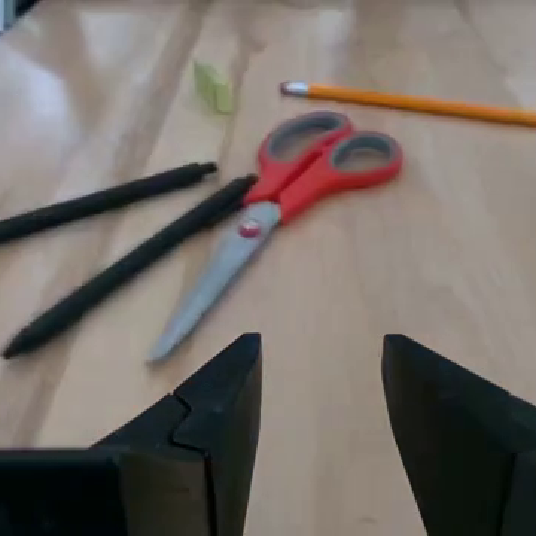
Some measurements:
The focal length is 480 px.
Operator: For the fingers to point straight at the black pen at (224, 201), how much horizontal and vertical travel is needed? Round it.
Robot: 4 cm left / 0 cm up
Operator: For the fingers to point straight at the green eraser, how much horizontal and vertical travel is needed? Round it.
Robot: 5 cm left / 6 cm up
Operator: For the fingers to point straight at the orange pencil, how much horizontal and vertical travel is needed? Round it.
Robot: 12 cm right / 4 cm up
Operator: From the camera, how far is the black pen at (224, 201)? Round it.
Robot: Approximately 24 cm
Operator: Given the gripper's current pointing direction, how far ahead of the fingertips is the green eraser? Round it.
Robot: Approximately 24 cm
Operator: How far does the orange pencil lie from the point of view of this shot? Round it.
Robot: Approximately 30 cm
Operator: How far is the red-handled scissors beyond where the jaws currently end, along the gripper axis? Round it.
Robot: Approximately 16 cm
